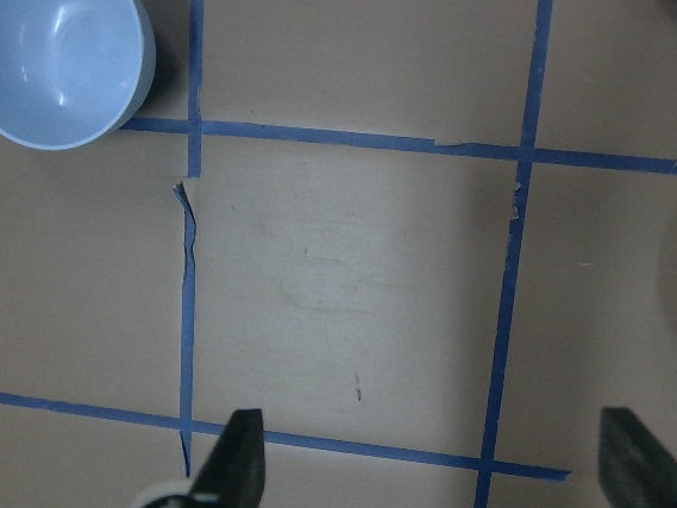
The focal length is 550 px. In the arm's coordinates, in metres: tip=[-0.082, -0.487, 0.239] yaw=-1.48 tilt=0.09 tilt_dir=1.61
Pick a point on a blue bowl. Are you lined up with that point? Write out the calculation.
Blue bowl: at (77, 49)
Where the gripper would land: (434, 266)
Gap right in the picture ≈ -0.255 m
Gap up in the picture ≈ 0.162 m
Picture right, in the arm's axes = (cos(yaw), sin(yaw)) = (cos(-1.48), sin(-1.48)) = (0.091, -0.996)
Picture up, in the arm's axes = (-sin(yaw), cos(yaw)) = (0.996, 0.091)
Move = gap right · picture right + gap up · picture up = -0.255 · (0.091, -0.996) + 0.162 · (0.996, 0.091) = (0.138, 0.269) m
New position = tip + move = (-0.082, -0.487) + (0.138, 0.269) = (0.056, -0.218) m
Distance to move = √(0.138² + 0.269²) = 0.302 m
Lined up (within 0.02 m)? 0.302 ≥ 0.02, so no
